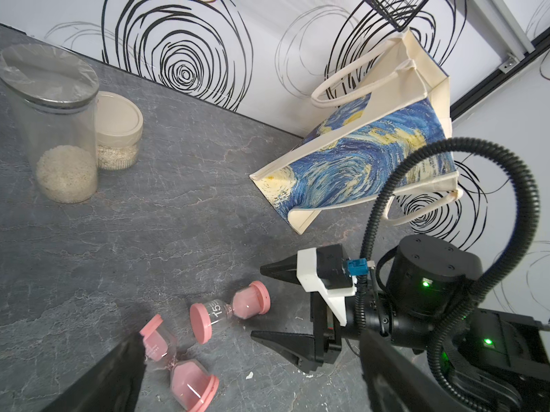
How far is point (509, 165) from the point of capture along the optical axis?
0.157 meters

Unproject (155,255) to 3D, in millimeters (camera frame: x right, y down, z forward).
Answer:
(-166, 64, 302)

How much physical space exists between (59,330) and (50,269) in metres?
0.064

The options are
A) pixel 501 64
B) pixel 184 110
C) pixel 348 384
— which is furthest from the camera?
pixel 501 64

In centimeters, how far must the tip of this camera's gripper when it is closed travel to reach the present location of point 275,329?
28.4

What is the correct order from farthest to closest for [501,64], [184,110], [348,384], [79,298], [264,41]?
[501,64]
[264,41]
[184,110]
[348,384]
[79,298]

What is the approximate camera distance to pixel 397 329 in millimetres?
254

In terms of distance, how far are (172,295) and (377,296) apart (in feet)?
0.816

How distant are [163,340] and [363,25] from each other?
677 mm

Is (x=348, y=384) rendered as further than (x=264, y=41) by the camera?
No

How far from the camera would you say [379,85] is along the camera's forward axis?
386 mm

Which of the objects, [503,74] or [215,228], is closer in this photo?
[215,228]

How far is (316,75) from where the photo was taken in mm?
606

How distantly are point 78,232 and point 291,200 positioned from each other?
35.6 centimetres

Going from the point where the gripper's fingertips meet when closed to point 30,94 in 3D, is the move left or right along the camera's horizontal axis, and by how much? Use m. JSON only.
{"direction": "left", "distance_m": 0.184}

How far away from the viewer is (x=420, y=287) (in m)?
0.230

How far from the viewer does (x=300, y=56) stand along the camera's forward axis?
558mm

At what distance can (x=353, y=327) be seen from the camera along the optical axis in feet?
0.865

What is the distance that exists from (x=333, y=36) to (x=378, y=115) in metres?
0.324

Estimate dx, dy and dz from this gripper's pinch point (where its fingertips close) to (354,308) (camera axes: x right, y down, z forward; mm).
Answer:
(96, 54, 169)

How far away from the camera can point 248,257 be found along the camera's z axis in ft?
1.262

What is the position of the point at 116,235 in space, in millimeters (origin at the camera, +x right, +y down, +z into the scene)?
(-212, 37, 286)

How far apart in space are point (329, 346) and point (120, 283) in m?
0.251

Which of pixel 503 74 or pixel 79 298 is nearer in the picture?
pixel 79 298

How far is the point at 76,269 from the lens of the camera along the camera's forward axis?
0.802 feet

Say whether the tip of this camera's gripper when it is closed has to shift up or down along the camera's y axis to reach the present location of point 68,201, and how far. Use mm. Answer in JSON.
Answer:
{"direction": "up", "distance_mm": 57}

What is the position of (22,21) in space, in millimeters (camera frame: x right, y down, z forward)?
(-454, -313, 370)
